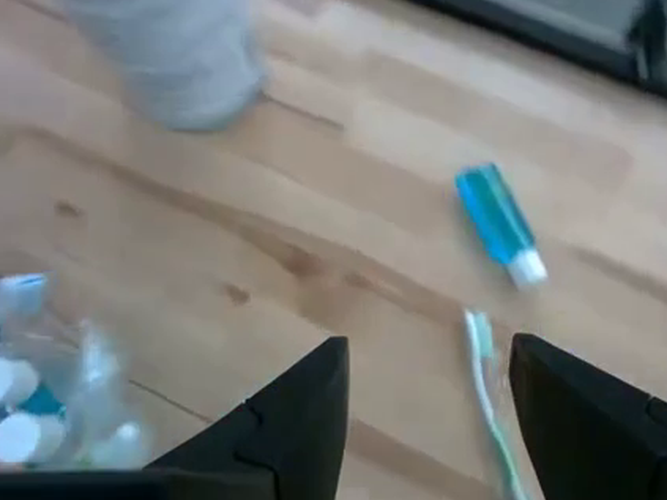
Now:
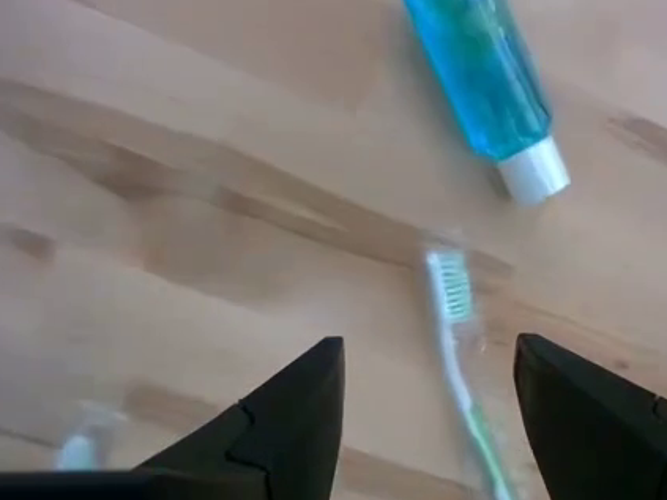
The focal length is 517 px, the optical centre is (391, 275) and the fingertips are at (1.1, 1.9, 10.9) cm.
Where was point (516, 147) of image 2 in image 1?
[516, 254]
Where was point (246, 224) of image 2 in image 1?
[362, 294]
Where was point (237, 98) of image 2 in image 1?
[364, 227]
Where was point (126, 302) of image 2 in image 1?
[285, 333]
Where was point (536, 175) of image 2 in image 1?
[528, 269]
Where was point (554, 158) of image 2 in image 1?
[538, 261]
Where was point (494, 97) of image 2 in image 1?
[502, 228]
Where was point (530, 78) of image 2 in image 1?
[521, 218]
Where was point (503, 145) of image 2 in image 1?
[509, 254]
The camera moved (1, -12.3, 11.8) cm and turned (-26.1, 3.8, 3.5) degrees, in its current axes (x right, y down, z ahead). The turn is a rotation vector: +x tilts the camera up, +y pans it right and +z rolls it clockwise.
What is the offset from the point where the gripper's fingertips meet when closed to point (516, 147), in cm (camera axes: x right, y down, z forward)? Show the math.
Match in image 1: (516, 254)
Lens distortion: small
Without the rotation = (516, 254) rotated by (26.1, -3.8, -3.5) degrees = (485, -11)
Disparity in y = -11 - 147 = -158 px
Pixels from centre = -11 - 275 = -286 px
Depth = (focal length * move down - pixels from centre * move ahead) / disparity = (517 * (-12.3) - (-286) * 11.8) / (-158) = (-6359.1 - (-3374.8)) / (-158) = -2984.3 / (-158) = 18.9 cm
Right of the camera = (x - centre x) * depth / focal length = (516 - 391) * 18.9 / 517 = 4.6 cm
Down from the camera = (y - centre y) * depth / focal length = (147 - 275) * 18.9 / 517 = -4.7 cm
Offset = (right, down, depth) - fingertips = (4.6, -4.7, 18.9) - (1.1, 1.9, 10.9) = (3.5, -6.6, 8.0) cm
Is that point where the fingertips would close? no
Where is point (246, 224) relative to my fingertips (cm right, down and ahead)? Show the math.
Match in image 1: (362, 294)
Lens distortion: small
Without the rotation = (362, 294) rotated by (26.1, -3.8, -3.5) degrees = (316, 47)
Disparity in y = 47 - 224 = -177 px
Pixels from centre = 47 - 275 = -228 px
Depth = (focal length * move down - pixels from centre * move ahead) / disparity = (517 * (-12.3) - (-228) * 11.8) / (-177) = (-6359.1 - (-2690.4)) / (-177) = -3668.7 / (-177) = 20.7 cm
Right of the camera = (x - centre x) * depth / focal length = (246 - 391) * 20.7 / 517 = -5.8 cm
Down from the camera = (y - centre y) * depth / focal length = (224 - 275) * 20.7 / 517 = -2.0 cm
Offset = (right, down, depth) - fingertips = (-5.8, -2.0, 20.7) - (1.1, 1.9, 10.9) = (-6.9, -3.9, 9.8) cm
Is that point where the fingertips would close? no
